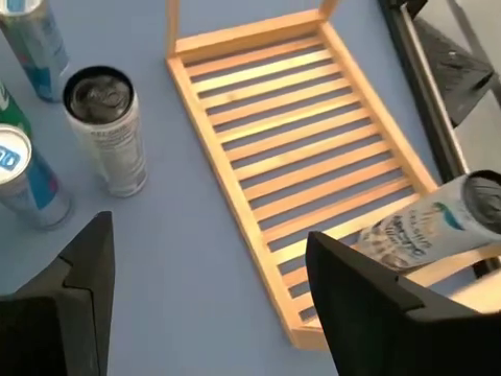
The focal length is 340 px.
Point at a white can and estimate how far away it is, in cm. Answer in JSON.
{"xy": [471, 215], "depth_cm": 25.2}
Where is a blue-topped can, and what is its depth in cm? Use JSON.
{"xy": [23, 16], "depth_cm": 30.8}
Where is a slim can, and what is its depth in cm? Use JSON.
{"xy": [4, 166], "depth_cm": 25.1}
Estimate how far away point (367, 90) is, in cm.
46.5
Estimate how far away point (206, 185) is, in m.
0.41
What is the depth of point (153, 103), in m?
0.44
